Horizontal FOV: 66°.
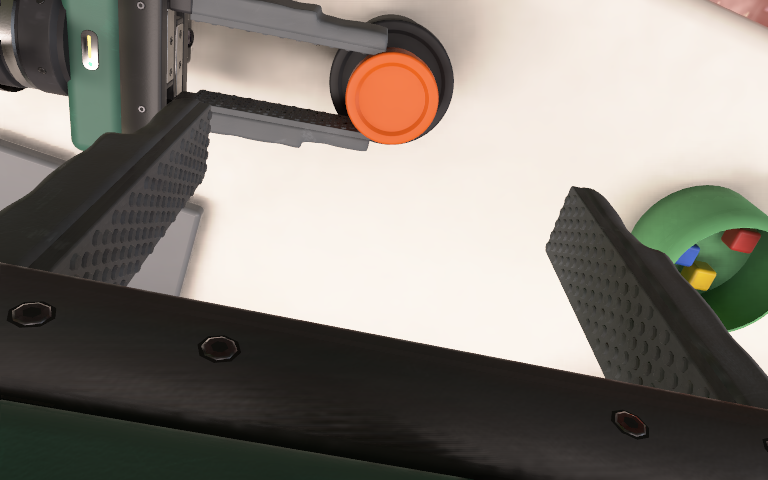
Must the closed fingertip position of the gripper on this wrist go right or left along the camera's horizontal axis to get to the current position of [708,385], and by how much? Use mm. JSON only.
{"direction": "right", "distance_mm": 56}

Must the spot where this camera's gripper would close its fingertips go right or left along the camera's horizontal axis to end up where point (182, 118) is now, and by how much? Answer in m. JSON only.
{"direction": "left", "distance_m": 0.055}

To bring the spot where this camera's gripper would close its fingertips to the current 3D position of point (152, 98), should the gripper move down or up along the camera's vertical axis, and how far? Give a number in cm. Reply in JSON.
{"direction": "up", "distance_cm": 5.3}

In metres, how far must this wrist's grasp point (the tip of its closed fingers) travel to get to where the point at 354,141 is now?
0.142

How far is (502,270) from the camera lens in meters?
0.477

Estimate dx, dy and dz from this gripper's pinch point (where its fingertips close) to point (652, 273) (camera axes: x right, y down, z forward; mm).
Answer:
(61, 26, -46)

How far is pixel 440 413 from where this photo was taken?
2.65 inches

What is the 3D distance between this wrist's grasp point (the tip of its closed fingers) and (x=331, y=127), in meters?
0.143

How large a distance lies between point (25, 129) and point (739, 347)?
458mm

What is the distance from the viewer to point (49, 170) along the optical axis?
1.375 ft

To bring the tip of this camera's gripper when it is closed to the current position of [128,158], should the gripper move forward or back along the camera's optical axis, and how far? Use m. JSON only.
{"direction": "back", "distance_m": 0.056}

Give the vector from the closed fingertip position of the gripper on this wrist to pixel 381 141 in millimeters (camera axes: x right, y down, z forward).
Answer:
(-3, -34, 133)

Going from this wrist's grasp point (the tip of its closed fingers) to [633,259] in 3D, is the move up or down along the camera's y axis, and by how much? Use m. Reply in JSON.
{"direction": "down", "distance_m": 0.023}

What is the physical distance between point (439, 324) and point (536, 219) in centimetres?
12.1

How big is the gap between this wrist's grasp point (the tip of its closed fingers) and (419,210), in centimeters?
26.9

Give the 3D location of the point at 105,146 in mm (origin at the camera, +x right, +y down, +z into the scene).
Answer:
(-62, -21, 132)

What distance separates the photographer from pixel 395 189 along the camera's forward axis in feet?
1.458

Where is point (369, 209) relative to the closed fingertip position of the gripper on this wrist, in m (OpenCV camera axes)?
(-0.012, -0.005, 0.267)

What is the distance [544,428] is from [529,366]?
0.43 inches

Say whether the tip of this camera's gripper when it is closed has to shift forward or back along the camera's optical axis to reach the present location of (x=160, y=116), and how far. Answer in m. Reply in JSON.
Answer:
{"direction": "back", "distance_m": 0.029}
